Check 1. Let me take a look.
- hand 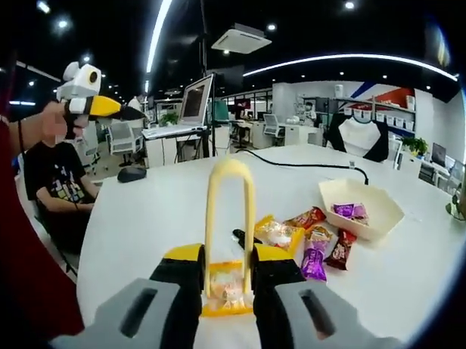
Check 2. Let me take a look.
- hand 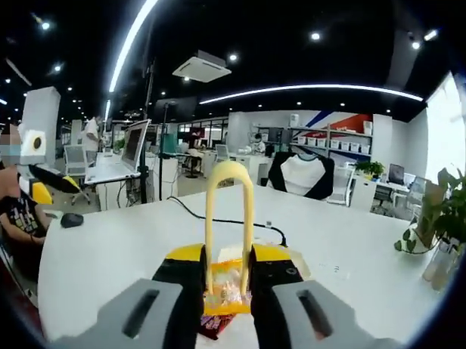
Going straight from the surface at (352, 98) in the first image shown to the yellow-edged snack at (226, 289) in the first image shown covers 5.473 m.
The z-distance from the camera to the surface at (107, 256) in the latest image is 0.252 m.
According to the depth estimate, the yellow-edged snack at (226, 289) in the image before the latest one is 0.126 m from the camera.
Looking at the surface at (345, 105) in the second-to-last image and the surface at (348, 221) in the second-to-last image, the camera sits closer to the surface at (348, 221) in the second-to-last image.
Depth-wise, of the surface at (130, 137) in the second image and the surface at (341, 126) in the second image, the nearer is the surface at (130, 137) in the second image.
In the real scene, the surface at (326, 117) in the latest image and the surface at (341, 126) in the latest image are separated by 0.620 m, point to point.
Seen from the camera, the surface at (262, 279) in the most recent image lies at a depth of 0.065 m.
